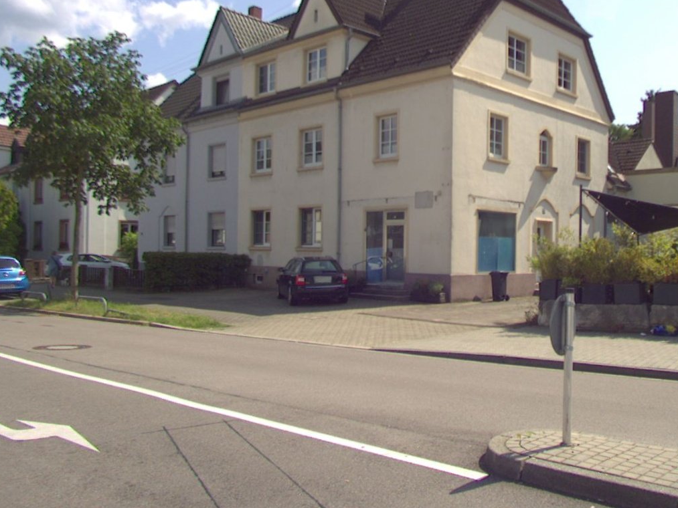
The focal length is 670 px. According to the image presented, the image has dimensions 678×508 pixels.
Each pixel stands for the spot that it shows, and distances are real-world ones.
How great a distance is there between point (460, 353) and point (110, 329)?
8.82m

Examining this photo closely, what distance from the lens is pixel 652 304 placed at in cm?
1399

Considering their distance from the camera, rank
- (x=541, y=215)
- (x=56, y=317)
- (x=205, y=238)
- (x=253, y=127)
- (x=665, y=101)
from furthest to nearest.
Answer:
1. (x=665, y=101)
2. (x=205, y=238)
3. (x=253, y=127)
4. (x=541, y=215)
5. (x=56, y=317)

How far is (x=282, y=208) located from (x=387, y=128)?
627cm

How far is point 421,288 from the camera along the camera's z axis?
67.9ft

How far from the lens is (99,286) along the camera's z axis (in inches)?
1259

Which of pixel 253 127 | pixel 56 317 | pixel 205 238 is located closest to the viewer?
pixel 56 317

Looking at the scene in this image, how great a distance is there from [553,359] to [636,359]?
1238mm

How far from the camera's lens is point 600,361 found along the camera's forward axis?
9496 millimetres

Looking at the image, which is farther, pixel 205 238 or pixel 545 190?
pixel 205 238

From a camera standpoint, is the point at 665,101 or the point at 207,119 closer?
the point at 207,119

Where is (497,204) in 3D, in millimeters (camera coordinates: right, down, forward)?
(5306, -1596, 21860)

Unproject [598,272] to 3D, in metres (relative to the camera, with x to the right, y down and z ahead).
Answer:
(5.27, 0.37, 13.03)

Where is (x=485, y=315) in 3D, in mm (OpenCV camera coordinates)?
(3942, 1616, 17577)

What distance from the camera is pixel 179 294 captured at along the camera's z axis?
27.2m

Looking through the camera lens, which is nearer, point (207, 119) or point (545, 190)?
point (545, 190)

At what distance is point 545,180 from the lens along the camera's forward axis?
23.8m

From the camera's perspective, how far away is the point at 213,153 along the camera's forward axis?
31.2 meters

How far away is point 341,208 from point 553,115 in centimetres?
867

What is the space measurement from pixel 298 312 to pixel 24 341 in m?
7.57

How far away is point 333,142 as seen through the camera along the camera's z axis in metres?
24.6

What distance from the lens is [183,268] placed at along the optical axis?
26.8 meters

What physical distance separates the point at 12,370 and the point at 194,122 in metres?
23.1
